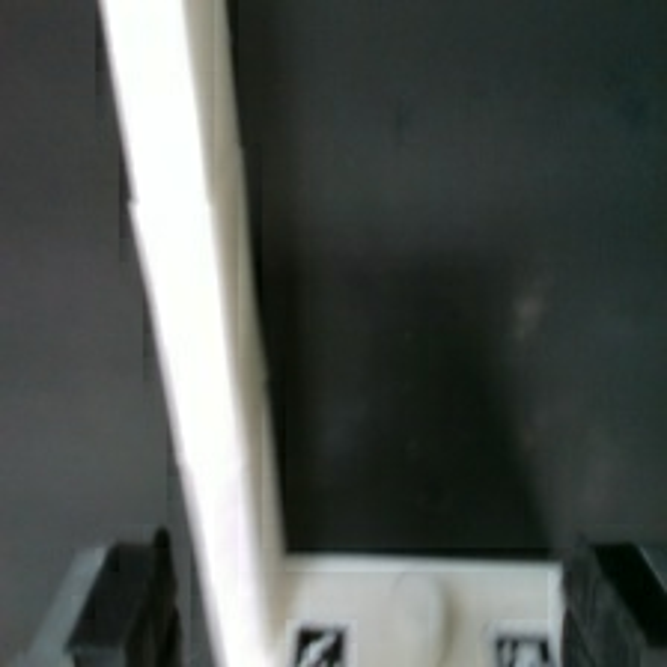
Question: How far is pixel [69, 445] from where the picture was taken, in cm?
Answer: 20.1 cm

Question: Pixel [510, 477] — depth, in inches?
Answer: 7.1 in

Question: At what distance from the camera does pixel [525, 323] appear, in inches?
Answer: 6.4 in

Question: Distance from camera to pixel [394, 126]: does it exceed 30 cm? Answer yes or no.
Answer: No

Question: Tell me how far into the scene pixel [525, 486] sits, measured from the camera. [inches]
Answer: 7.1 in

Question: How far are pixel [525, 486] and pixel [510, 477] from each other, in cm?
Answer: 0.6 cm

